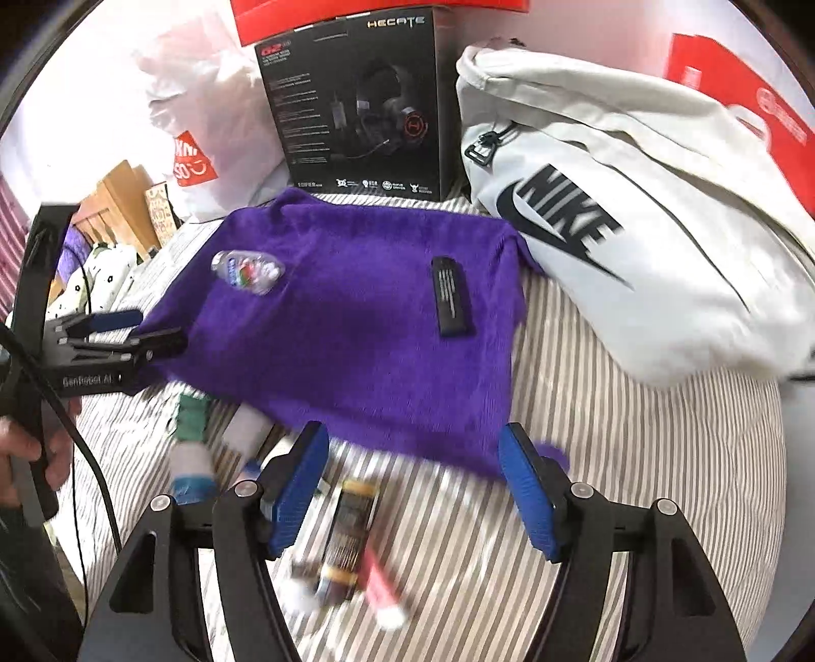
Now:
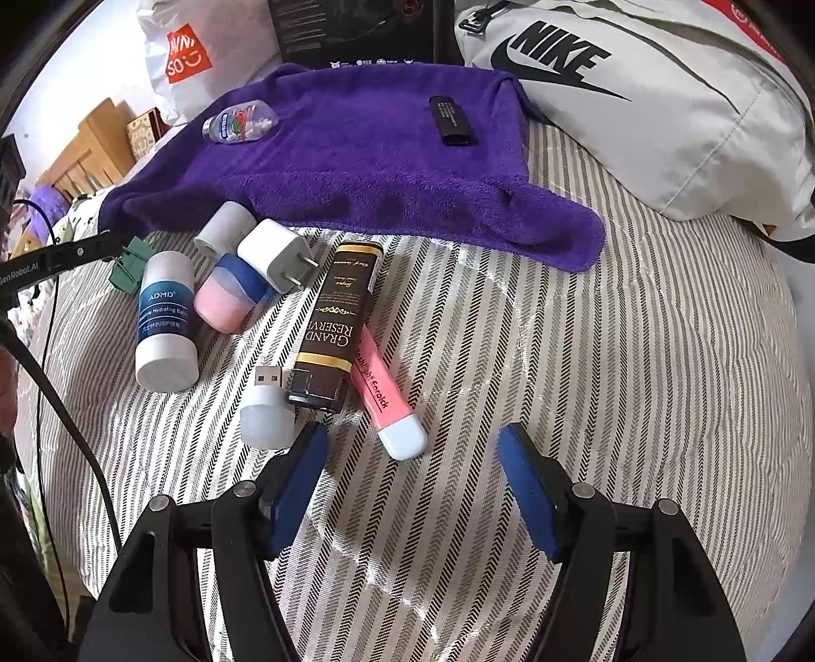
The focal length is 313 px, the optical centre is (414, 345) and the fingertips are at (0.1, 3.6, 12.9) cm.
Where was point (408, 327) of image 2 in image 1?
[398, 541]
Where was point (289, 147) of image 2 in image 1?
[295, 311]
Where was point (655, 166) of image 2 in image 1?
[648, 355]
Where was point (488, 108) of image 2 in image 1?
[489, 279]
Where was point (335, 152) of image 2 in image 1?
[339, 328]
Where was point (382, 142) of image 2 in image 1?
[383, 323]
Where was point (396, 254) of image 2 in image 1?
[391, 477]
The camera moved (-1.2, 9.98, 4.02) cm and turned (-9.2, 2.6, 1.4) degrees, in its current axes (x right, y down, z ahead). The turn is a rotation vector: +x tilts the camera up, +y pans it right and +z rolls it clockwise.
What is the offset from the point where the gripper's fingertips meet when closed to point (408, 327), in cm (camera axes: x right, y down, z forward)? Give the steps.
Same point in image 1: (398, 541)
Lens distortion: too large to triangulate
Estimated depth ≈ 14.1 cm
Right of the camera = (x − centre x) × depth / focal length = (408 − 414) × 14.1 / 313 = -0.3 cm
Down from the camera = (y − centre y) × depth / focal length = (327 − 345) × 14.1 / 313 = -0.8 cm
From the fingertips = (right, down, depth) − fingertips = (-0.3, -0.8, 14.1) − (0.1, 3.6, 12.9) = (-0.4, -4.4, 1.2) cm
Would closing now pinch that exact spot? no
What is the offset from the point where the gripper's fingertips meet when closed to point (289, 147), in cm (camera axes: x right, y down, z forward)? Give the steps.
Same point in image 1: (295, 311)
Lens distortion: too large to triangulate
Estimated depth ≈ 20.5 cm
Right of the camera ≈ -10.2 cm
Down from the camera ≈ -16.3 cm
From the fingertips = (right, down, depth) − fingertips = (-10.2, -16.3, 20.5) − (0.1, 3.6, 12.9) = (-10.3, -19.9, 7.6) cm
Would closing now pinch that exact spot? no
